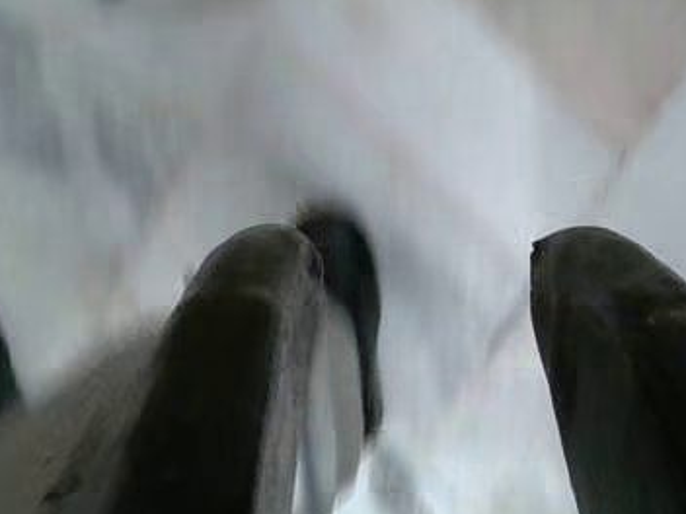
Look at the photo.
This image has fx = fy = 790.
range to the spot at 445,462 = 65.2 cm
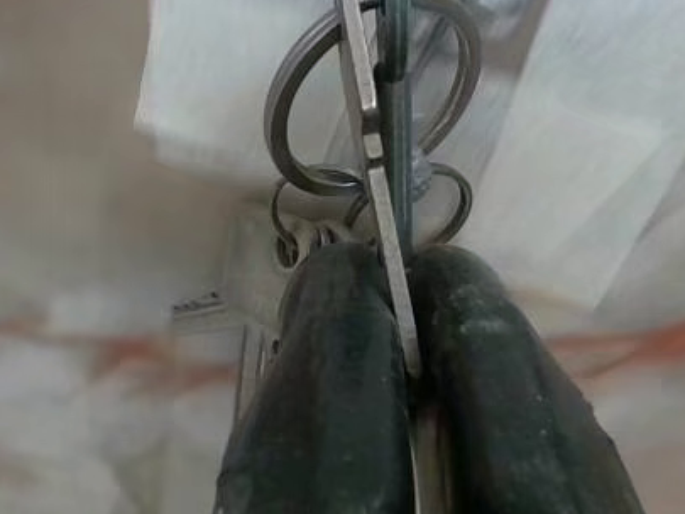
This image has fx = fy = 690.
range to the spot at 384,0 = 9.3 cm
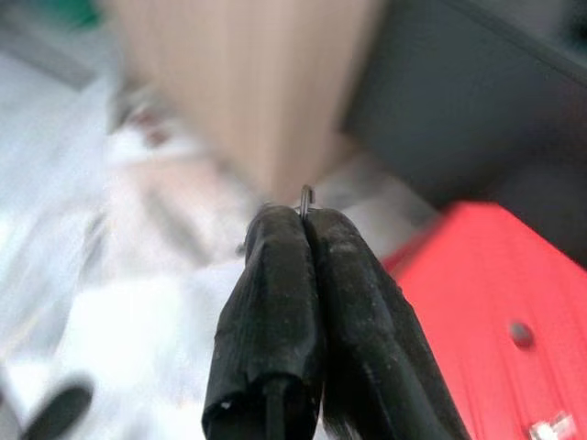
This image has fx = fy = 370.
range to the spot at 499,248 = 40.8 cm
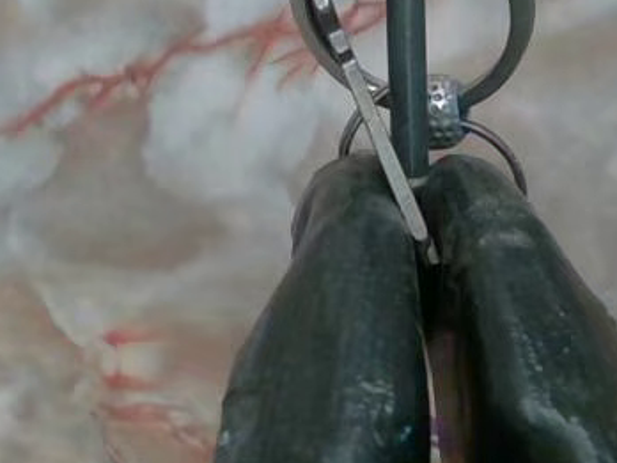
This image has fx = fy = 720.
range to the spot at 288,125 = 23.2 cm
